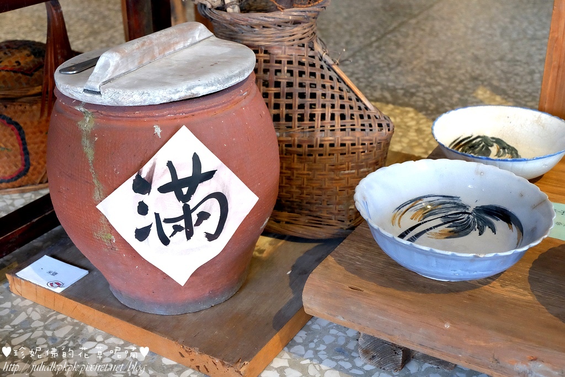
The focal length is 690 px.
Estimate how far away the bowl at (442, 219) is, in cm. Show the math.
Edges: (354, 202), (554, 218)
Real size ≈ 26.6 cm
Apparent size = sqrt((554 - 354)^2 + (218 - 202)^2) = 201 px
Depth = focal length * real size / apparent size = 690 * 26.6 / 201 = 91.3 cm
